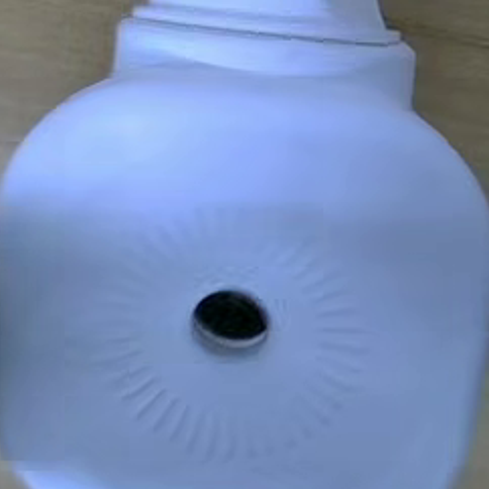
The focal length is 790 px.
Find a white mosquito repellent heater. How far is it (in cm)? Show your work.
Position in the image: (243, 334)
Opposite edges: (11, 162), (475, 181)
Apparent size = √((475 − 11)² + (181 − 162)²) = 464 px
True size ≈ 5.0 cm
Depth = focal length × true size / apparent size = 790 × 5.0 / 464 = 8.5 cm
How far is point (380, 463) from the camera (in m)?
0.085
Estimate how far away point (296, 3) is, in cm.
8.8
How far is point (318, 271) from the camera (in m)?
0.083
